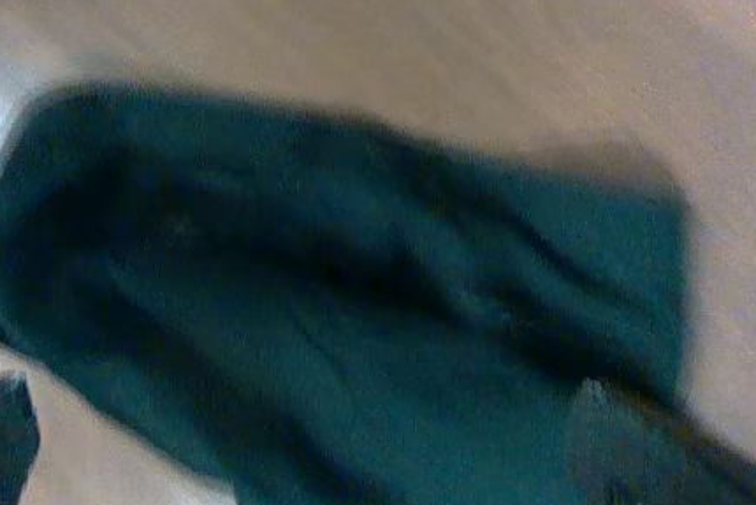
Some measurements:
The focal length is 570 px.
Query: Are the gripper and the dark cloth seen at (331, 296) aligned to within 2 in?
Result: no
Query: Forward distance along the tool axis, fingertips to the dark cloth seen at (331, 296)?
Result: 22 cm
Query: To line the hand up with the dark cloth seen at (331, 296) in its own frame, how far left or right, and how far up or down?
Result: right: 2 cm / down: 13 cm
